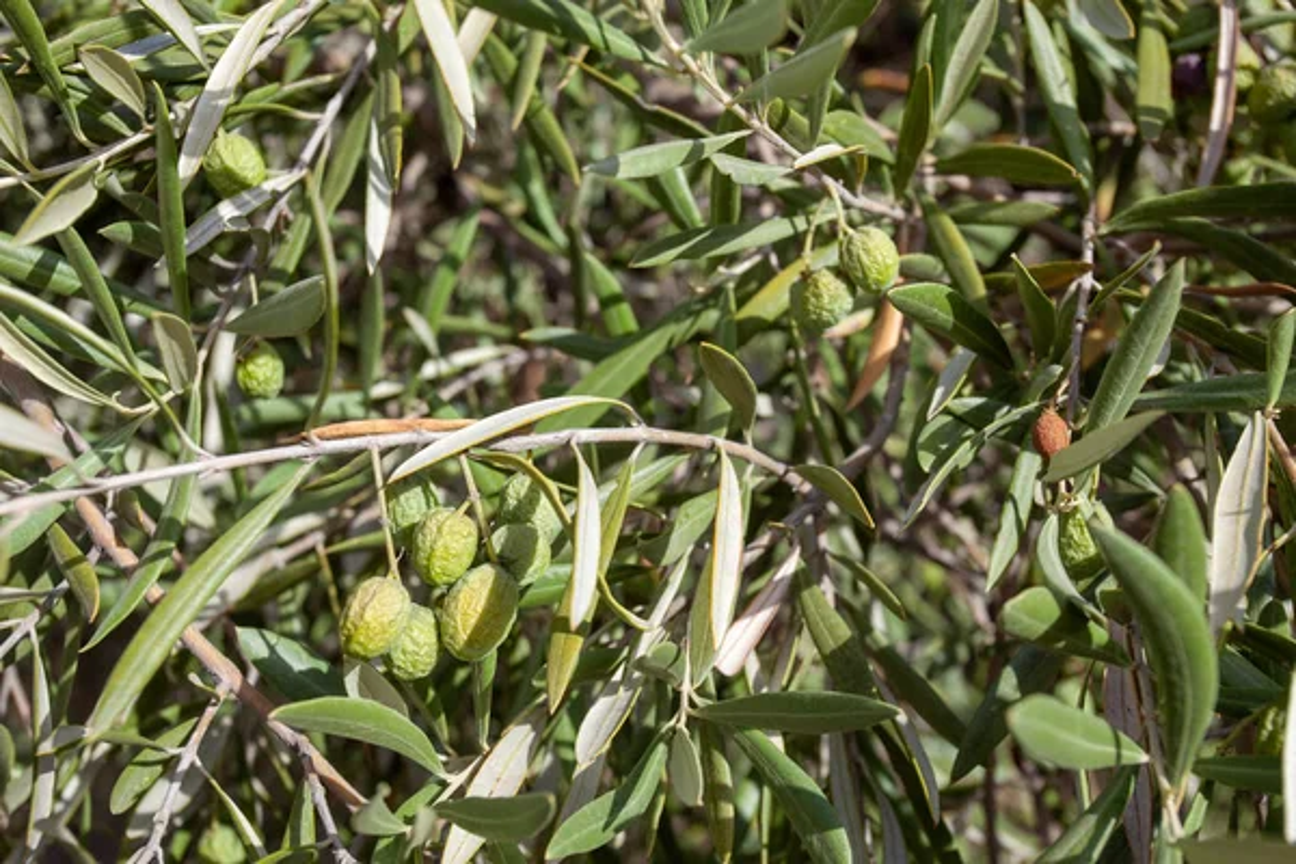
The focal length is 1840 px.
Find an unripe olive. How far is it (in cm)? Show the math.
Location: (478, 612)
Edges: (456, 655), (500, 569)
Size in pixels = √((500 - 456)² + (655 - 569)²) = 97 px
Real size ≈ 1.8 cm
Depth = focal length · real size / size in pixels = 1840 · 1.8 / 97 = 34.1 cm
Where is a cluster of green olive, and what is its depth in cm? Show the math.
Location: (450, 579)
Edges: (361, 659), (545, 495)
Size in pixels = √((545 - 361)² + (659 - 495)²) = 246 px
Real size ≈ 4.6 cm
Depth = focal length · real size / size in pixels = 1840 · 4.6 / 246 = 34.4 cm
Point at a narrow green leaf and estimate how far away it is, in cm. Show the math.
Location: (184, 608)
Edges: (87, 726), (305, 465)
Size in pixels = √((305 - 87)² + (726 - 465)²) = 340 px
Real size ≈ 6.4 cm
Depth = focal length · real size / size in pixels = 1840 · 6.4 / 340 = 34.6 cm
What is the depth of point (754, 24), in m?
0.328
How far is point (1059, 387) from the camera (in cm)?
38.3
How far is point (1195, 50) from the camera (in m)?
0.476
